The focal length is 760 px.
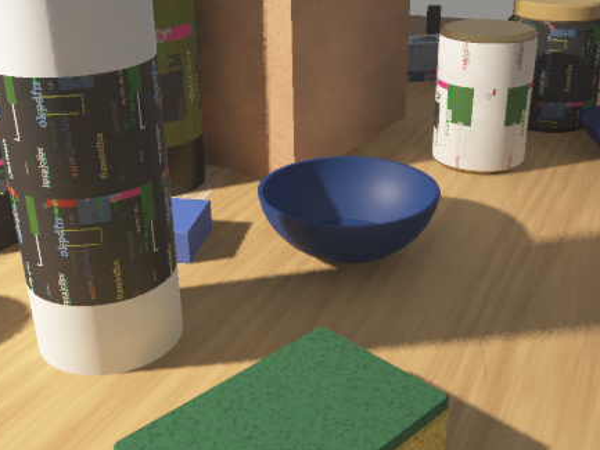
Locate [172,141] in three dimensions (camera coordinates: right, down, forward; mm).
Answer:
(-94, -61, 555)

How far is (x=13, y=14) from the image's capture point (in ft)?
0.982

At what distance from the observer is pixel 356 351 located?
0.339 m

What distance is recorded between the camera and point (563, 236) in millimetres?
504

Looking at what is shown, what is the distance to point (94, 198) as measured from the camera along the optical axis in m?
0.335

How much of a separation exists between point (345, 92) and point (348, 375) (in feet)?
1.152

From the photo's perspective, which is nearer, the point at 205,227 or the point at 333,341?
the point at 333,341

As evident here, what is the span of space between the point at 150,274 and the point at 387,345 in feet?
0.416

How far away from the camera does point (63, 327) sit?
0.365m

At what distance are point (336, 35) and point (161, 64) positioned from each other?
0.146 metres

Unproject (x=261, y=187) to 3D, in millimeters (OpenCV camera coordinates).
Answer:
(-25, -24, 482)

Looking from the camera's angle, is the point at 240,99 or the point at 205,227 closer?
the point at 205,227

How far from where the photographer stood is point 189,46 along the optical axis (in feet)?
1.777

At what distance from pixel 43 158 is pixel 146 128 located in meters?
0.046

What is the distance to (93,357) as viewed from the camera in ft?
1.214

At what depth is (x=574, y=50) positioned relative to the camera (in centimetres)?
65.1

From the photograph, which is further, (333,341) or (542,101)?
(542,101)
